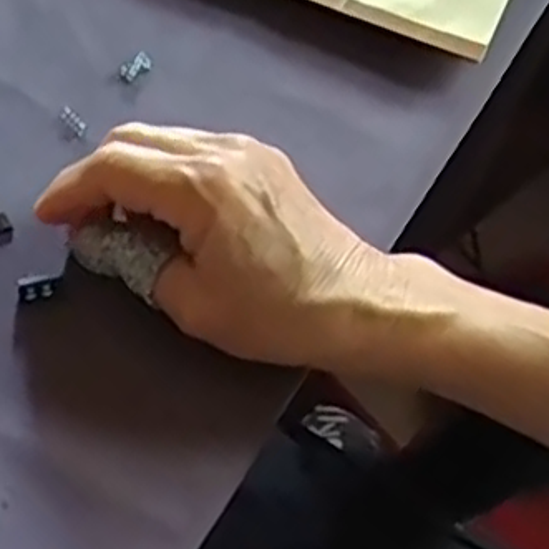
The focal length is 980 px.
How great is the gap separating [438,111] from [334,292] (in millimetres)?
125

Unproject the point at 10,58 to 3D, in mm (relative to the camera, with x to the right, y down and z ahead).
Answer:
(-113, -92, 410)

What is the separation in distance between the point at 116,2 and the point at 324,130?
11.0 centimetres

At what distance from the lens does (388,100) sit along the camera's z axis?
1.377ft

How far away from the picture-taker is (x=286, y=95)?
418mm

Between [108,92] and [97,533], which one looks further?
[108,92]

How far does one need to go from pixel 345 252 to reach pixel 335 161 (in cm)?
8.7

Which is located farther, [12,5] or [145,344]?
[12,5]

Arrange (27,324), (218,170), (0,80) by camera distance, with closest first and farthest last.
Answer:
(218,170)
(27,324)
(0,80)

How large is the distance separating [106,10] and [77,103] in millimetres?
52

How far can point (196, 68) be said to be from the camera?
0.42 metres

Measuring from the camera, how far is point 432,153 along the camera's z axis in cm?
40.7

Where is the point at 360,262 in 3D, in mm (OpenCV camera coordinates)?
(29, -4, 338)

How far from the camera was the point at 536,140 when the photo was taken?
0.70 meters

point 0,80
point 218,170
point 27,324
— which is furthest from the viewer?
point 0,80

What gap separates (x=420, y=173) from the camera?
0.41 m

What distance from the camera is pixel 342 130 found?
41.5cm

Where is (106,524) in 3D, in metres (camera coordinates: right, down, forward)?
(-0.056, 0.084, 0.336)

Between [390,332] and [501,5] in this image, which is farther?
[501,5]

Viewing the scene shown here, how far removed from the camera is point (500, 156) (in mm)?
725

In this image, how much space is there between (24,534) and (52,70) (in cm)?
19.0

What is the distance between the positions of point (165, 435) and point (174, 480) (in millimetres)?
15

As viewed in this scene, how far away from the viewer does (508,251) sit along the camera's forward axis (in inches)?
30.96
